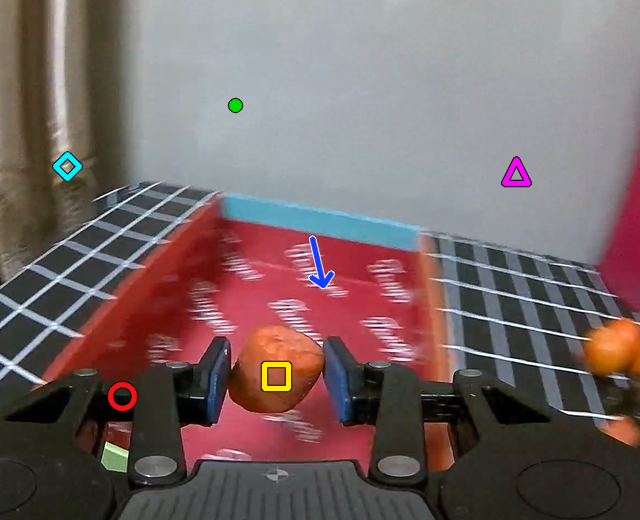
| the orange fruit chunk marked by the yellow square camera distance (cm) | 13.2 |
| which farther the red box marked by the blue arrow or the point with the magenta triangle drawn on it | point with the magenta triangle drawn on it |
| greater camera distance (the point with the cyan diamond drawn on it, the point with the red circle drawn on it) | point with the cyan diamond drawn on it |
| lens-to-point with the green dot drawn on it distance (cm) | 47.7 |
